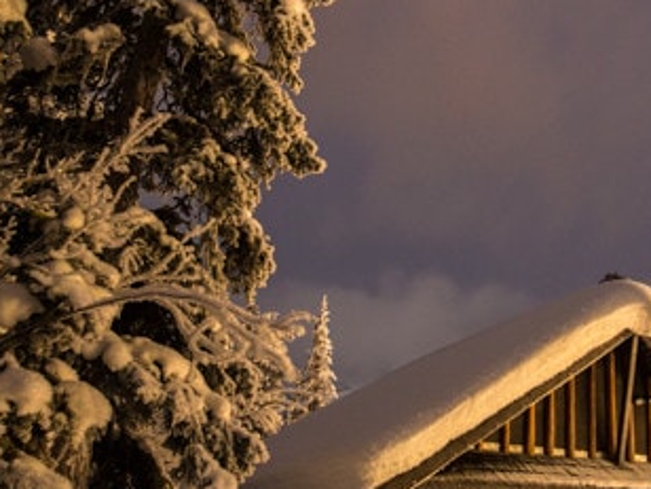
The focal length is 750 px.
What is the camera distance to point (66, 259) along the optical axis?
650 centimetres

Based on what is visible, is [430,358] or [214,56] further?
[430,358]

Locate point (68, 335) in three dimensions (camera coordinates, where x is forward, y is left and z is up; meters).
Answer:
(6.72, 1.95, -0.71)

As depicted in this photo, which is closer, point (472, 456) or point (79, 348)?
point (79, 348)

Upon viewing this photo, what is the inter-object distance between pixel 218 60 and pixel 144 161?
4.96 ft

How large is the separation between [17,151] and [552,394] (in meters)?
8.40

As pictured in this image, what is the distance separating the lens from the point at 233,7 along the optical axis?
1075cm

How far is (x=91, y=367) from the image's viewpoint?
738cm

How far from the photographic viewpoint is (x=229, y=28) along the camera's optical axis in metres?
10.9

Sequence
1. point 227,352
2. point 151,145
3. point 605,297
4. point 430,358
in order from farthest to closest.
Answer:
point 430,358 → point 605,297 → point 151,145 → point 227,352

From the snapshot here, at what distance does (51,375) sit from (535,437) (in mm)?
7664

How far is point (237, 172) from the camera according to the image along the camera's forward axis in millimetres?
9636

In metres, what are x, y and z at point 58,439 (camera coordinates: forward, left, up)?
(7.02, 2.10, -1.60)

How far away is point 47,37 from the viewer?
10357 millimetres

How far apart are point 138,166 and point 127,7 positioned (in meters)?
1.98

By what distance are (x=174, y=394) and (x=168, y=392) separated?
66mm

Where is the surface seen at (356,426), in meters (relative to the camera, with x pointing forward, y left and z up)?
(13.09, -0.63, -3.06)

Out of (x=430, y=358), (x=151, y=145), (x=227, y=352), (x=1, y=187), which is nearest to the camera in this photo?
(x=227, y=352)

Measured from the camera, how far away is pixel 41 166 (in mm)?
10400

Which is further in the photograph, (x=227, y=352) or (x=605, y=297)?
(x=605, y=297)

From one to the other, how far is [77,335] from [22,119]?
4.86m

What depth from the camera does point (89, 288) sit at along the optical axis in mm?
6173

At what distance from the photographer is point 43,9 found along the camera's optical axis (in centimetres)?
1108
